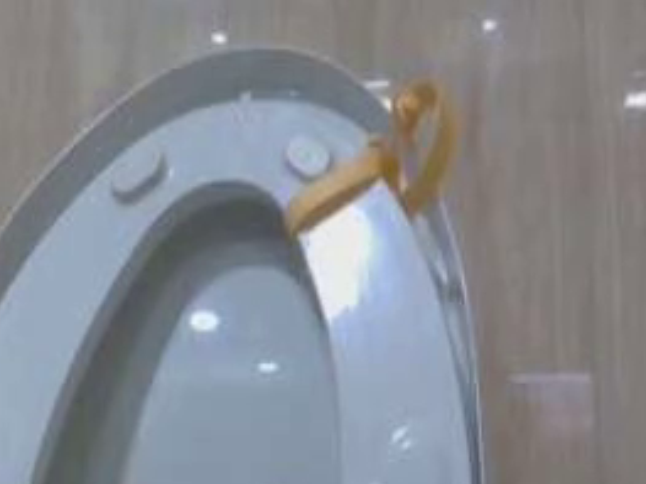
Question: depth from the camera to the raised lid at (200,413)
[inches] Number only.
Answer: 23.5

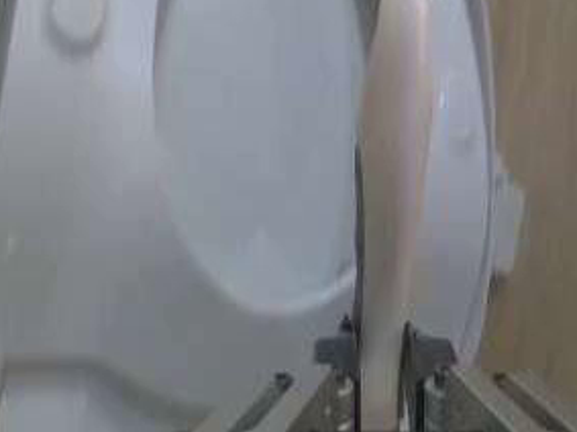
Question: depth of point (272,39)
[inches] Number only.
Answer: 20.9

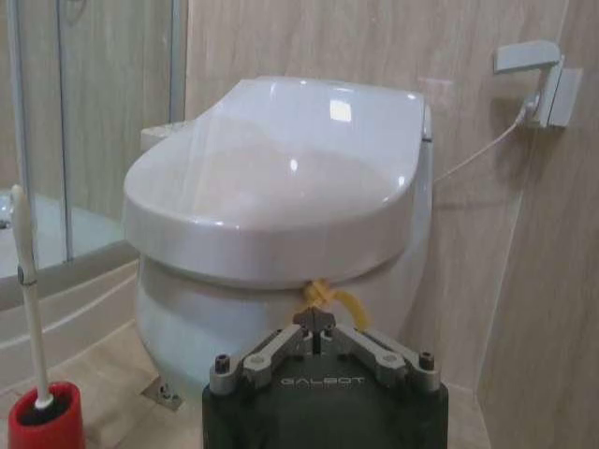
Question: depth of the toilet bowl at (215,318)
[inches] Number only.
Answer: 10.3

